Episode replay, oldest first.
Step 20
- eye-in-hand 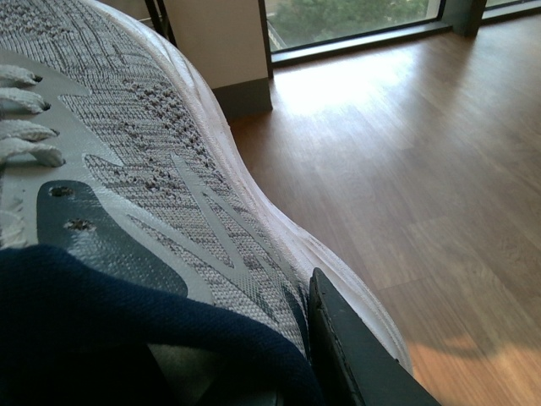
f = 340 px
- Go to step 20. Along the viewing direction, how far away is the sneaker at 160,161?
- 9.7cm
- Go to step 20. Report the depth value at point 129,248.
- 6.6cm
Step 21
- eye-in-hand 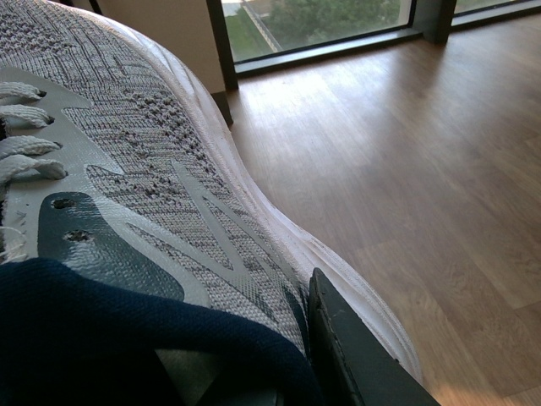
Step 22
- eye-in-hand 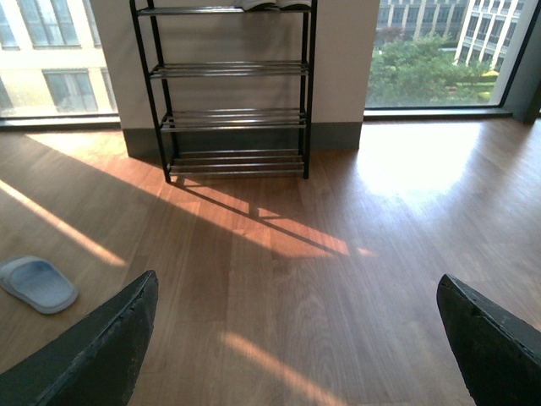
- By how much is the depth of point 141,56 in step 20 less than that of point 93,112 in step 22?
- 134.9cm
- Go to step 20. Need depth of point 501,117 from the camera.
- 100.1cm
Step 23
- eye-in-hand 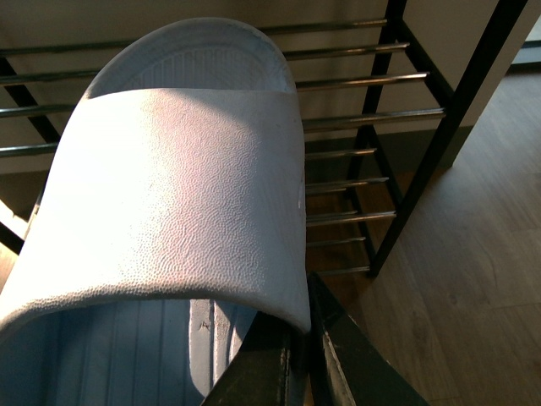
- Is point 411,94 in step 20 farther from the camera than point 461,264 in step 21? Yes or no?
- yes
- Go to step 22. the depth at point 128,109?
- 120.2cm
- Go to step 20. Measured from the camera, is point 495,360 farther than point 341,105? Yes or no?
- no
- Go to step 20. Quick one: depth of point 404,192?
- 81.2cm
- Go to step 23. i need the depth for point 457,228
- 63.5cm
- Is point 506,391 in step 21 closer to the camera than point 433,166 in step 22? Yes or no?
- yes
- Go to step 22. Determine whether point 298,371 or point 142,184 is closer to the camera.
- point 298,371
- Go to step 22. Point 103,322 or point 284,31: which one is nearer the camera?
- point 103,322
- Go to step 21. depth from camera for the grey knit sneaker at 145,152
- 10.1cm
